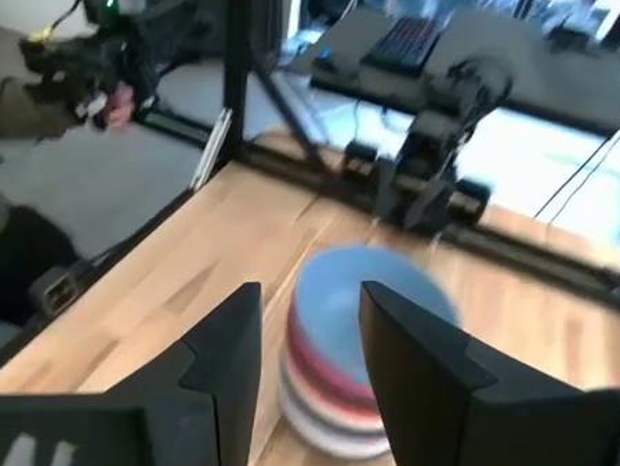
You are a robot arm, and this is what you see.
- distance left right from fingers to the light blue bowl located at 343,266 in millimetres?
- right 56 mm
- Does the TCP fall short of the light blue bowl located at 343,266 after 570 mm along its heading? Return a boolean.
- false
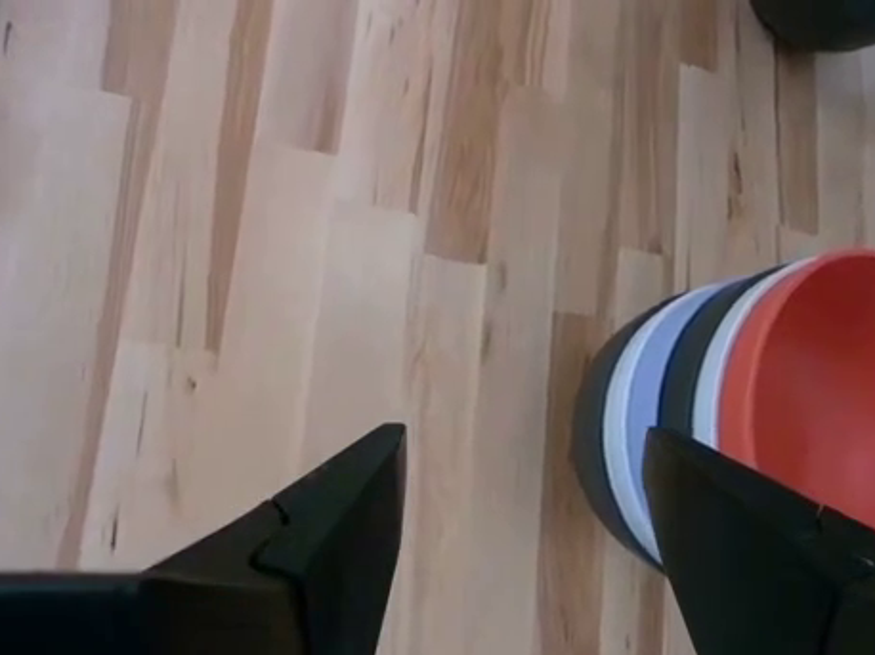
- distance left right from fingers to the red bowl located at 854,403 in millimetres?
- right 175 mm
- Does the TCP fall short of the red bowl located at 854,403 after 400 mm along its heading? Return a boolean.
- false
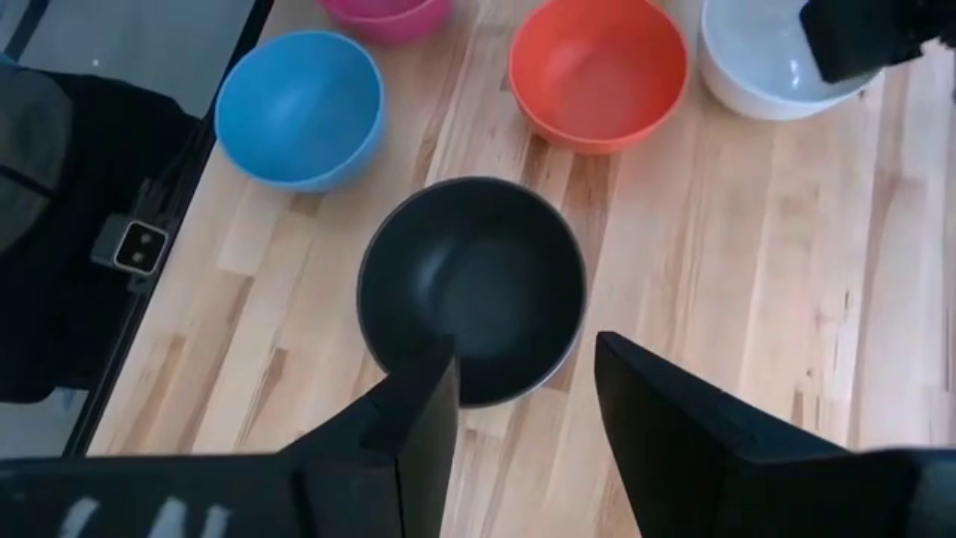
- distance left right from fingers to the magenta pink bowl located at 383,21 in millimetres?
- left 104 mm
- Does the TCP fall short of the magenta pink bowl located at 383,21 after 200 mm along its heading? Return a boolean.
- true
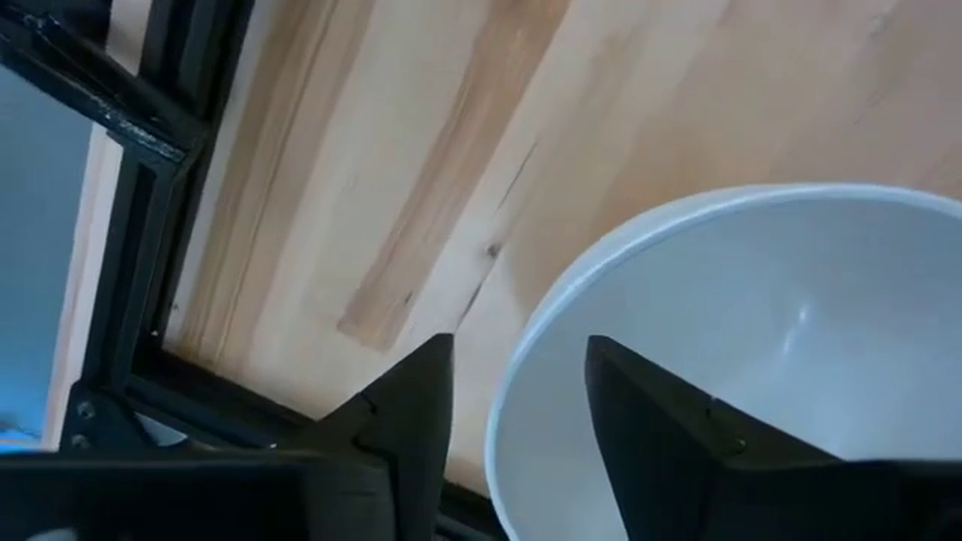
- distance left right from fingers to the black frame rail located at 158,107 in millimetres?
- left 116 mm
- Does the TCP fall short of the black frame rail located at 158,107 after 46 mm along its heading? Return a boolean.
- true
